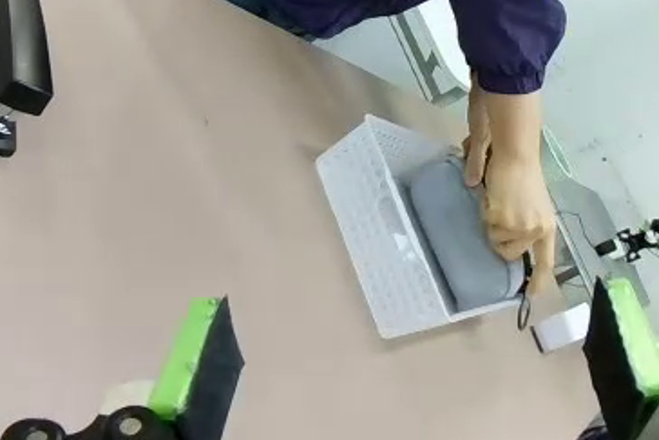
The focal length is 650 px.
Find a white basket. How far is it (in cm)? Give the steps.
Location: (368, 167)
Edge pixels: (370, 117), (448, 321)
Size in the image = √((448 − 370)² + (321 − 117)²) = 218 px
Physical size ≈ 21.0 cm
Depth = focal length × physical size ÷ size in the image = 650 × 21.0 ÷ 218 = 62.6 cm
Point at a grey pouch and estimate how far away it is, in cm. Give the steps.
Location: (480, 279)
Edge pixels: (433, 164), (496, 300)
Size in the image = √((496 − 433)² + (300 − 164)²) = 150 px
Physical size ≈ 18.2 cm
Depth = focal length × physical size ÷ size in the image = 650 × 18.2 ÷ 150 = 78.9 cm
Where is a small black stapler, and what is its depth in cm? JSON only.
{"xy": [9, 71], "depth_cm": 31.2}
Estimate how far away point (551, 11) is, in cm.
61.8
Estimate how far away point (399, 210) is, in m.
0.603
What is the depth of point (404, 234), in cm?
59.8
